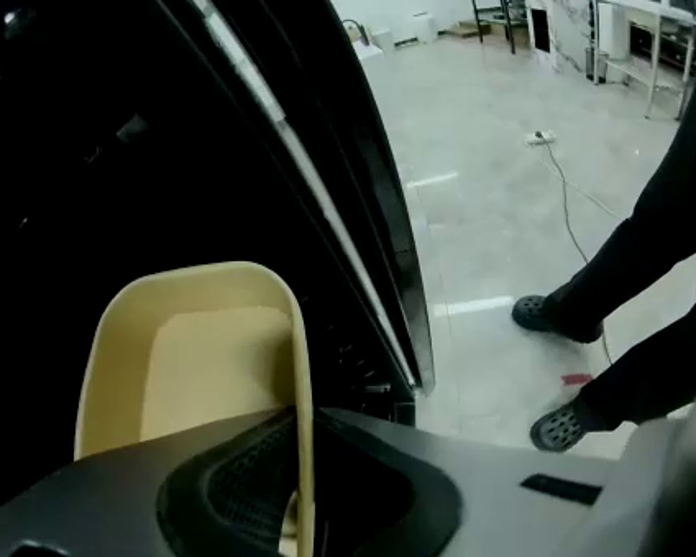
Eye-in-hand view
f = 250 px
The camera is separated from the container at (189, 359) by 13 centimeters.
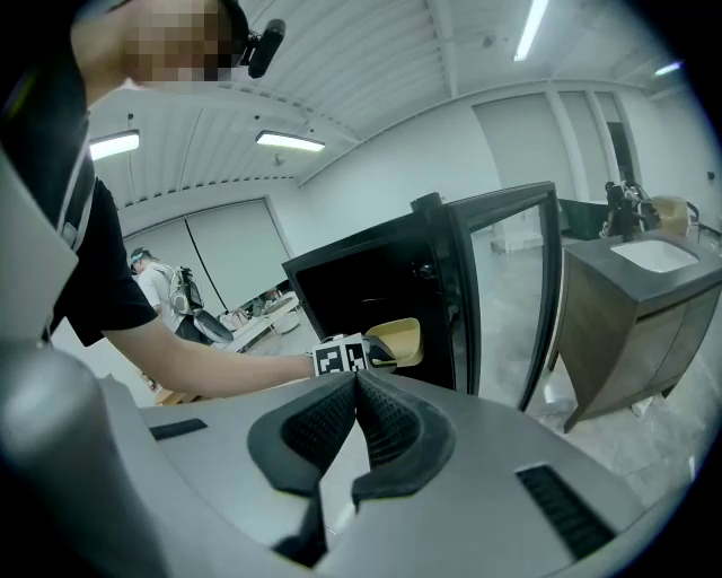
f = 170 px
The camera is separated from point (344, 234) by 422 centimeters.
